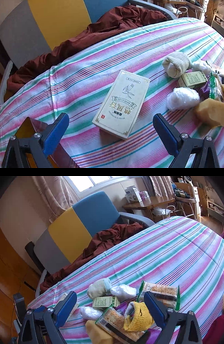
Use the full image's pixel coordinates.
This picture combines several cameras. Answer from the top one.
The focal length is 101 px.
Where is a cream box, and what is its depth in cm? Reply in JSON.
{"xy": [121, 104], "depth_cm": 13.2}
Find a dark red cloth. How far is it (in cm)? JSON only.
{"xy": [98, 35], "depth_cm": 30.7}
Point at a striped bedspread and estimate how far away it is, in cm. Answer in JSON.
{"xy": [82, 74], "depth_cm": 23.8}
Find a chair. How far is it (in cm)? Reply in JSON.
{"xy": [59, 10], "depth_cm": 50.0}
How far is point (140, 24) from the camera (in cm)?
46.3
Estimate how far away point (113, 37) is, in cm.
30.5
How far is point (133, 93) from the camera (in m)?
0.139
